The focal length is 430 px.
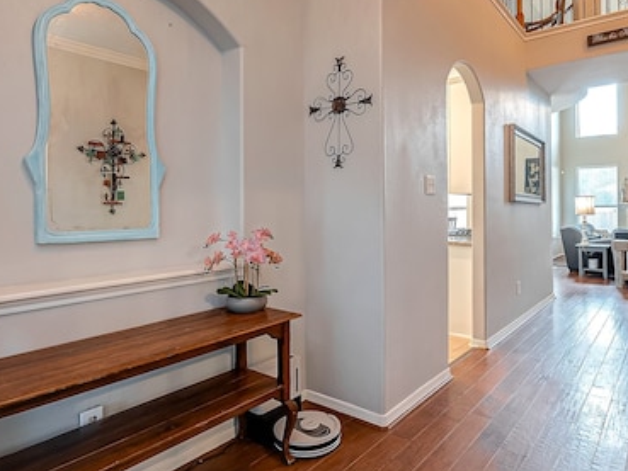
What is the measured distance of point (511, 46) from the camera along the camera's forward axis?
13.4ft

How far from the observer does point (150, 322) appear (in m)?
2.02

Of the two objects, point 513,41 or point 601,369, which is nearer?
point 601,369

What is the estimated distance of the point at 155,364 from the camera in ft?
5.42

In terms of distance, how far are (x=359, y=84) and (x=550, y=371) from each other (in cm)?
249

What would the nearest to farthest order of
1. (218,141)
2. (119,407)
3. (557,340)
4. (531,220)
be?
(119,407) < (218,141) < (557,340) < (531,220)

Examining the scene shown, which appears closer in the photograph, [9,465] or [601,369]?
[9,465]

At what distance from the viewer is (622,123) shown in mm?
9904

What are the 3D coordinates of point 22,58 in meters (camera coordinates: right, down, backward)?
(-1.11, -0.69, -1.65)

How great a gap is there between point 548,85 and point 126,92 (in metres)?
4.83

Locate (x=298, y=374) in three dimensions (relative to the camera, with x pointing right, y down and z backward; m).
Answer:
(-0.08, 0.82, -2.63)

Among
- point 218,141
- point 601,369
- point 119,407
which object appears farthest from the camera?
point 601,369

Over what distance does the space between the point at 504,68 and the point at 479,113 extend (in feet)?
2.52

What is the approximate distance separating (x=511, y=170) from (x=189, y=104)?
307 cm

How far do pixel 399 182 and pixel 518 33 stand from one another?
2.96m

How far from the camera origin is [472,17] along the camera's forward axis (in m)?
3.31

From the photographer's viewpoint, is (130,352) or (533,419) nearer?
(130,352)

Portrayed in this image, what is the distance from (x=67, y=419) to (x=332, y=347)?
54.0 inches

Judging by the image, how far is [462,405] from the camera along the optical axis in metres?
2.70

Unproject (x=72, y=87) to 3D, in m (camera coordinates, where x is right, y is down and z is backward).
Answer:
(-1.00, -0.62, -1.78)

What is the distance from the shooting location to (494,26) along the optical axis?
12.1 ft

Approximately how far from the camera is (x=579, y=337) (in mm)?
3905

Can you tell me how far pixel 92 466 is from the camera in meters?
1.52
